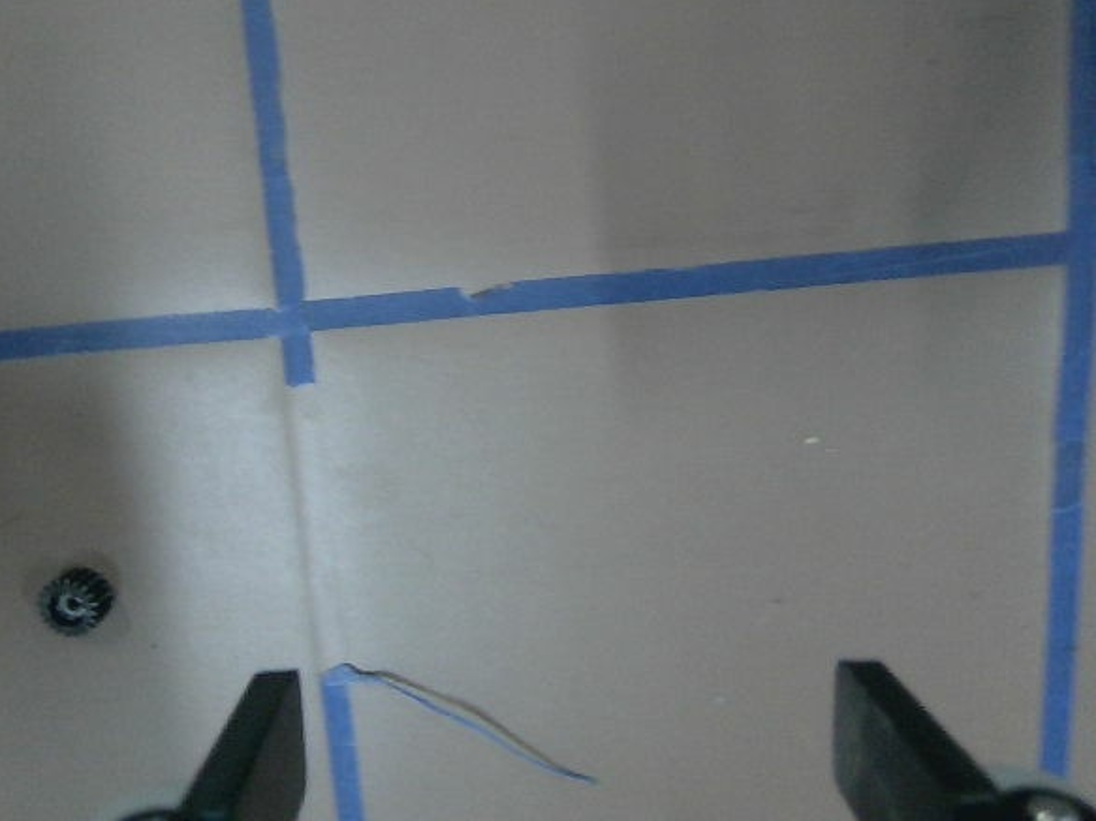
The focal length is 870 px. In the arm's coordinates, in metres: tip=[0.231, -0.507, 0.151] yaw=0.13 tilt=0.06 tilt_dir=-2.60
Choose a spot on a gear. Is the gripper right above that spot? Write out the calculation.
Gear: at (74, 604)
Spot straight below the gripper: (555, 470)
Offset right in the image: about -0.185 m
Offset up in the image: about -0.051 m
Image right, in the arm's axes = (cos(yaw), sin(yaw)) = (cos(0.13), sin(0.13)) = (0.992, 0.130)
Image up, in the arm's axes = (-sin(yaw), cos(yaw)) = (-0.130, 0.992)
Move = offset right * image right + offset up * image up = -0.185 * (0.992, 0.130) + (-0.051) * (-0.130, 0.992) = (-0.177, -0.075) m
Target = tip + move = (0.231, -0.507) + (-0.177, -0.075) = (0.054, -0.582) m
Distance to move = sqrt((-0.177)^2 + (-0.075)^2) = 0.192 m
Lined up (within 0.02 m)? 0.192 >= 0.02, so no
